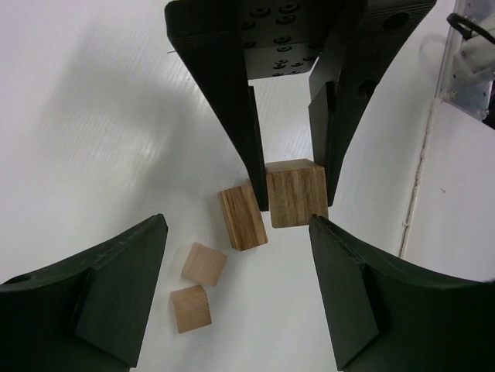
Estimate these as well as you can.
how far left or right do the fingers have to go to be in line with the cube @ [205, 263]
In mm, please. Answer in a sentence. The left-right offset of the cube @ [205, 263] with respect to the end effector is 33mm left.
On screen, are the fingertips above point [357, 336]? Yes.
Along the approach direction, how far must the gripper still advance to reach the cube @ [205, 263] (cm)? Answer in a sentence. Along where the gripper points, the separation between its tips and the cube @ [205, 263] is 4.1cm.
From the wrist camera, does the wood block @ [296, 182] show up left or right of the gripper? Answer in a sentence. In the photo, the wood block @ [296, 182] is found to the right of the gripper.
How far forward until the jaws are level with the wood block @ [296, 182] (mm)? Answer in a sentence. The approach-axis offset between the TCP and the wood block @ [296, 182] is 19mm.
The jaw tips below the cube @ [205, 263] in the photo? No.
